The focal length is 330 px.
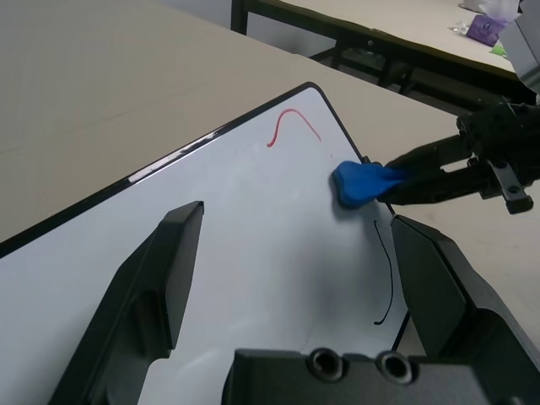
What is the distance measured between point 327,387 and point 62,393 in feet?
0.148

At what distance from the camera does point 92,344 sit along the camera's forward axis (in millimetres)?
65

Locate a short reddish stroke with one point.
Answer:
[289, 110]

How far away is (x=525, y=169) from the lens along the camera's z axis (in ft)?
0.724

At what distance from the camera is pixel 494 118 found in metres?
0.229

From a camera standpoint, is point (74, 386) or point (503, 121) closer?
point (74, 386)

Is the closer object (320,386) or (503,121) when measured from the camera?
(320,386)

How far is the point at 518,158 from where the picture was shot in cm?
21.9

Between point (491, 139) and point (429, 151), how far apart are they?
45 mm

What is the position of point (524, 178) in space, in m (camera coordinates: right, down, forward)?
(0.171, -0.017, 0.222)

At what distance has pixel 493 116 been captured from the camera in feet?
0.754

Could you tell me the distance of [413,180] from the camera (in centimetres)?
25.8

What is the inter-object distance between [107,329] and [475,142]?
253mm

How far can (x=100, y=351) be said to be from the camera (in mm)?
64

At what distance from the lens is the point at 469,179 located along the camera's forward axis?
23.6cm

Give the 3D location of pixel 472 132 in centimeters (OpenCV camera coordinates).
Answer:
(14.5, -5.2, 23.8)

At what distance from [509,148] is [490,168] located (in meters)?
0.017
